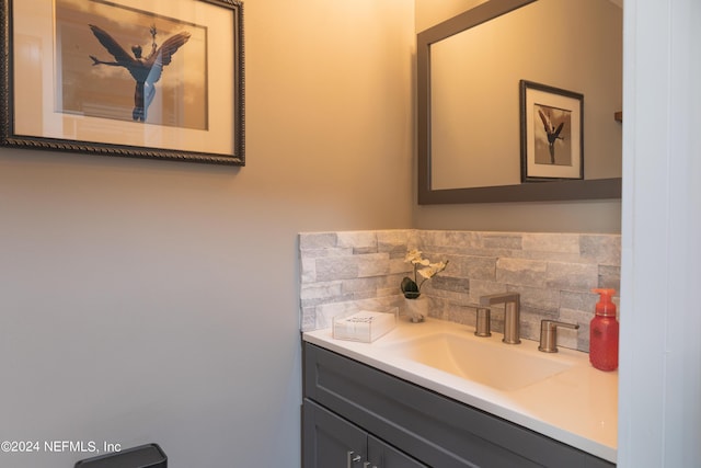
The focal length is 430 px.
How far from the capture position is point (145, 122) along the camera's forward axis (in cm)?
126

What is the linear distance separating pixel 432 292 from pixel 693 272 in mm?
1204

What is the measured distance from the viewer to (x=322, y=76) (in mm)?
1623

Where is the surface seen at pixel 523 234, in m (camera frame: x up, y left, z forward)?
(0.00, -0.60, 1.49)

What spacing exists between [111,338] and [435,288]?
1193mm

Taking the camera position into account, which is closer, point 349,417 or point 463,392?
point 463,392

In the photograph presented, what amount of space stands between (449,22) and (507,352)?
1271 mm

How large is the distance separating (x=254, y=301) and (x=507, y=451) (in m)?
0.90

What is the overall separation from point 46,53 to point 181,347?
2.93 ft

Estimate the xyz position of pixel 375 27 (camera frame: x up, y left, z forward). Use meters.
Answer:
(0.84, -0.10, 1.76)

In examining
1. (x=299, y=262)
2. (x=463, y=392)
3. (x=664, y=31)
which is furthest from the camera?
(x=299, y=262)

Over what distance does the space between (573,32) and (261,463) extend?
68.5 inches

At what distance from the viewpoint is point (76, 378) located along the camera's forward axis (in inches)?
46.2

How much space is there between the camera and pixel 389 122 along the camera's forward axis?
182 centimetres

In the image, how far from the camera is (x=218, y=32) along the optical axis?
138cm

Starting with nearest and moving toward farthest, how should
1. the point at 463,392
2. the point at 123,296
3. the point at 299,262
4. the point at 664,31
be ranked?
the point at 664,31 < the point at 463,392 < the point at 123,296 < the point at 299,262

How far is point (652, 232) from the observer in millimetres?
648

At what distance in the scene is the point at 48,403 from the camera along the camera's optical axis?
3.74 feet

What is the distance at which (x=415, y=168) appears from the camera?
75.0 inches

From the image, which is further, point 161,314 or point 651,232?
point 161,314

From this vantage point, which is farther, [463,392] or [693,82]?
[463,392]

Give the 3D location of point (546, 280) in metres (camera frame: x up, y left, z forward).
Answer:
(-0.15, -0.65, 1.42)

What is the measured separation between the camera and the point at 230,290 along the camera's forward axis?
143 centimetres
